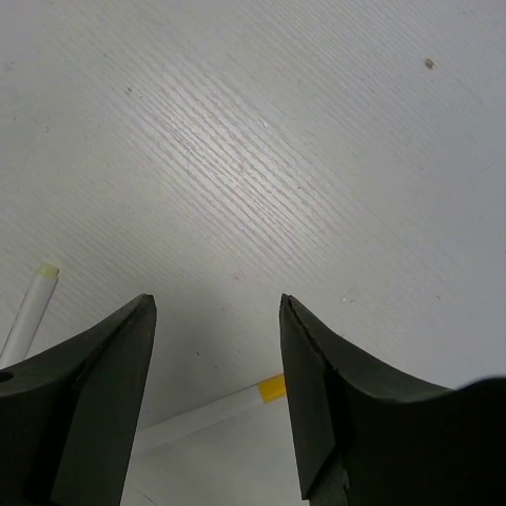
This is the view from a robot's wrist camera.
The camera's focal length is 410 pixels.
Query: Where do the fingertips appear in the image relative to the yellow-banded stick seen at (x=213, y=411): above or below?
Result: Above
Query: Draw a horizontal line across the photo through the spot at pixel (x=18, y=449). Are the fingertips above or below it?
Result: Above
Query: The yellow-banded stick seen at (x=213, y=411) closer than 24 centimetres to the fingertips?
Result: Yep
